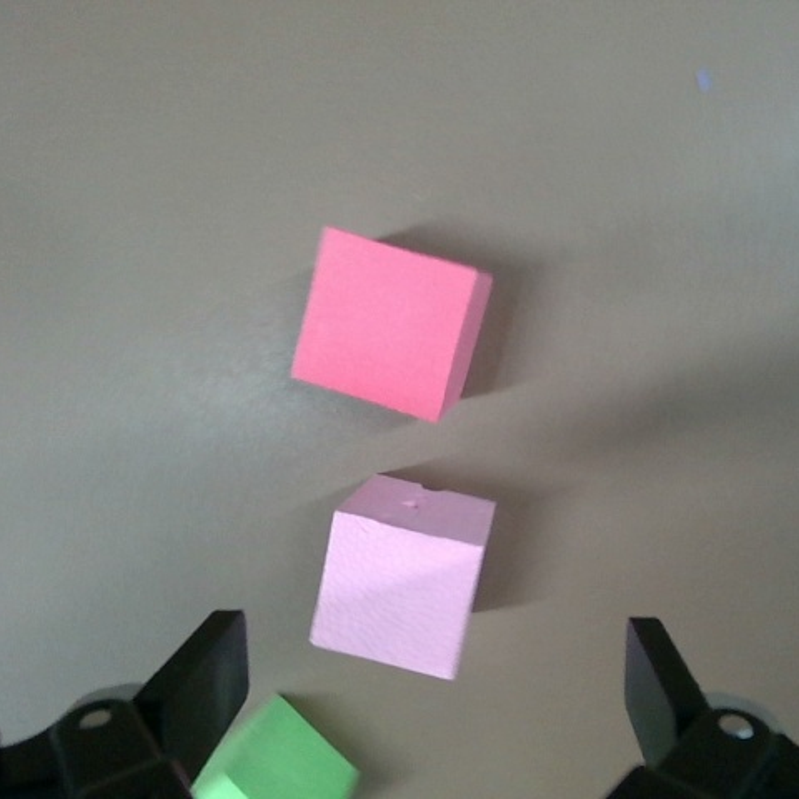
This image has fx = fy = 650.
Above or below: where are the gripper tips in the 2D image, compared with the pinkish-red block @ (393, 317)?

below

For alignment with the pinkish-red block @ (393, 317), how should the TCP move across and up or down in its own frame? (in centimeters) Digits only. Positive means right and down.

[-2.1, -8.9]

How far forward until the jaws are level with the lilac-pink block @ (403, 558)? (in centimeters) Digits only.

8.9

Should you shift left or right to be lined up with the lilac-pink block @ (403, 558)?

left

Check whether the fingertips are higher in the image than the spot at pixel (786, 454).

no

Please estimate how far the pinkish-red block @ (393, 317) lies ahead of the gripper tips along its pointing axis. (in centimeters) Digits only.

8.4

